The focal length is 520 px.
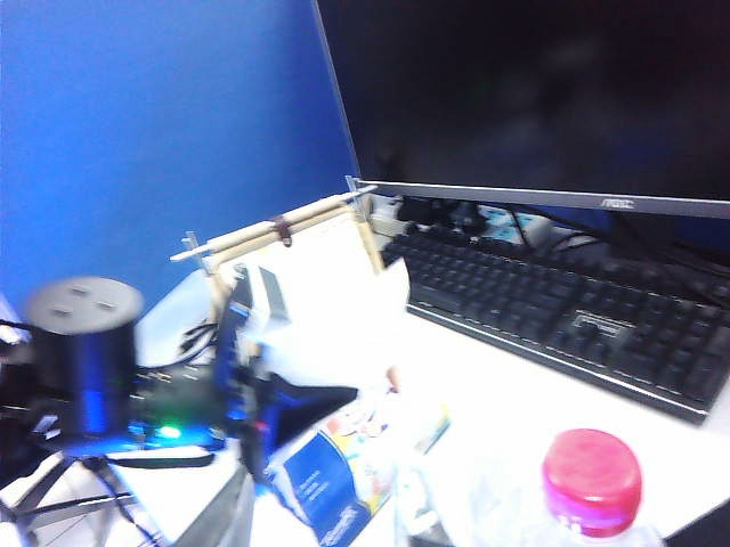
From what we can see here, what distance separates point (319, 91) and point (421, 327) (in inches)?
18.12

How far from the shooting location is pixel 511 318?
1.725 feet

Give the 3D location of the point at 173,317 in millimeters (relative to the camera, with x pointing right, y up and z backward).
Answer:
(-266, -61, -701)

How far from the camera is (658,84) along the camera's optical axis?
0.405 metres

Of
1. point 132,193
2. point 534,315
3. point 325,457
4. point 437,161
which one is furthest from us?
point 132,193

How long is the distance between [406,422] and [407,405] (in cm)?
1.5

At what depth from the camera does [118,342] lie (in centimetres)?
30.7

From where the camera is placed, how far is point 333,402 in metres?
0.376

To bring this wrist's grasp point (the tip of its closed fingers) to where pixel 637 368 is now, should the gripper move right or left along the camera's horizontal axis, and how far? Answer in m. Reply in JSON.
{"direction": "right", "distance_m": 0.232}

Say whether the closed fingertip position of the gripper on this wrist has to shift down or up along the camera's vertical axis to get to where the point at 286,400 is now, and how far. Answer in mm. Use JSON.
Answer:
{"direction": "down", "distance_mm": 49}

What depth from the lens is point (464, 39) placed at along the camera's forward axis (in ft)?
1.564

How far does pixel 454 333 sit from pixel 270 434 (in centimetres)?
29.4

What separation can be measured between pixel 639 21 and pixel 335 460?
405mm

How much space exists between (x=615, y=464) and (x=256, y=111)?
2.408ft

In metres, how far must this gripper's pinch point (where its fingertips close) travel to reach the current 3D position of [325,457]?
0.324

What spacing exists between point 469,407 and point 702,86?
0.326m

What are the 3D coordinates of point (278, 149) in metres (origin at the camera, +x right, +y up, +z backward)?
(-0.148, 0.195, -0.830)

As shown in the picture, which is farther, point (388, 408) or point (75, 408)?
point (388, 408)

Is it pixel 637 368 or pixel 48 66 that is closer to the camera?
pixel 637 368

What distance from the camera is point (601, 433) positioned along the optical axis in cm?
18.3

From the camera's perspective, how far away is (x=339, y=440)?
0.413 meters

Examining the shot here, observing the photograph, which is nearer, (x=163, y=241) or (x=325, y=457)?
(x=325, y=457)

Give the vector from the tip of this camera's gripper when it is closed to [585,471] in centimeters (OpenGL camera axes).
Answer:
(7.9, -2.8, -7.5)

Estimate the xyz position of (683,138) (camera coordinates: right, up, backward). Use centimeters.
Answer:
(24.9, 10.6, -41.6)

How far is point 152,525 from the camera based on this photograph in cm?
45.7

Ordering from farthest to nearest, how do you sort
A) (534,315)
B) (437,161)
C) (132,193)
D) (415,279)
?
(132,193)
(415,279)
(437,161)
(534,315)

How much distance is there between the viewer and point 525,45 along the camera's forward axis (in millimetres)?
449
